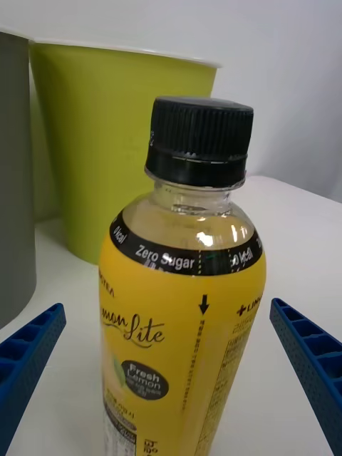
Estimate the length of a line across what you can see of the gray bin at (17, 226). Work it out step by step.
Physical size ≈ 22.6 cm
Opposite edges: (18, 36), (18, 313)
Size in the image = 313 − 36 = 277 px
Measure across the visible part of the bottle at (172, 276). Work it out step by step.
Physical size ≈ 5.7 cm
Opposite edges: (99, 276), (265, 276)
Size in the image = 265 − 99 = 166 px
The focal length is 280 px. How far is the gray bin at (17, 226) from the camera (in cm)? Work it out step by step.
Depth = focal length × physical size / size in the image = 280 × 22.6 / 277 = 22.8 cm
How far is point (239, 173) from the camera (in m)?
0.086
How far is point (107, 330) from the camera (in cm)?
10.1
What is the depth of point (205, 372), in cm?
9.7
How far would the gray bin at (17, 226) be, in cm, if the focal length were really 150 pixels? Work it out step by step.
Depth = focal length × physical size / size in the image = 150 × 22.6 / 277 = 12.2 cm
